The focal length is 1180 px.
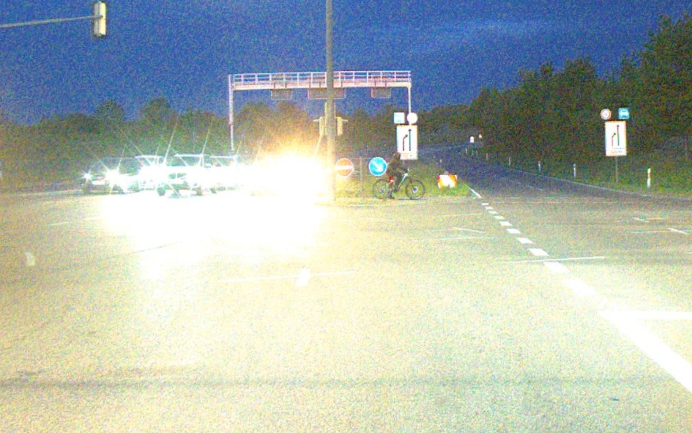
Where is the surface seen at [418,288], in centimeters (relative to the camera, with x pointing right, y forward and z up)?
(90, 1459, -84)

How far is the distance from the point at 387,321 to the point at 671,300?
3685mm

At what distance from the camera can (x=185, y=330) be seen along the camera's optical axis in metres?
10.9

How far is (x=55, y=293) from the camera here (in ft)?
45.8

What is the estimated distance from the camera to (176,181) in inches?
1938

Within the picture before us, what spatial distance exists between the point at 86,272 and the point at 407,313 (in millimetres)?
6236

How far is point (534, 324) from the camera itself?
442 inches

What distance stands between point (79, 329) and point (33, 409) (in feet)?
11.5

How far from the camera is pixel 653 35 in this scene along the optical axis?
6979cm

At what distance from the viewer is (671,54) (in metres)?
67.2

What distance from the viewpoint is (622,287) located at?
14542 millimetres

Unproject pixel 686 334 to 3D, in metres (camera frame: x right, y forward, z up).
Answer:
(3.07, 10.49, -1.02)

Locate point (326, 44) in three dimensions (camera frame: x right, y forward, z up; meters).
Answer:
(-0.68, 42.22, 5.84)

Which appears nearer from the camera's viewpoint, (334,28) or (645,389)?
(645,389)

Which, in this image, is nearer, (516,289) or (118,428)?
(118,428)

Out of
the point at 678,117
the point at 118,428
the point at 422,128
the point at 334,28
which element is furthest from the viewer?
the point at 422,128

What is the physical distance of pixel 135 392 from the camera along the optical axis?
8067 millimetres

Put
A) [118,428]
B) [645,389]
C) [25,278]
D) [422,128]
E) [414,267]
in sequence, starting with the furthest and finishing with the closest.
1. [422,128]
2. [414,267]
3. [25,278]
4. [645,389]
5. [118,428]

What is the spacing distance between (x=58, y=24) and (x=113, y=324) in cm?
3295

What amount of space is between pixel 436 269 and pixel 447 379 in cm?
878

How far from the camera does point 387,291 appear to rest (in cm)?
1414

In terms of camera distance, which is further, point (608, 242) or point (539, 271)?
point (608, 242)

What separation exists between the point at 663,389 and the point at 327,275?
334 inches
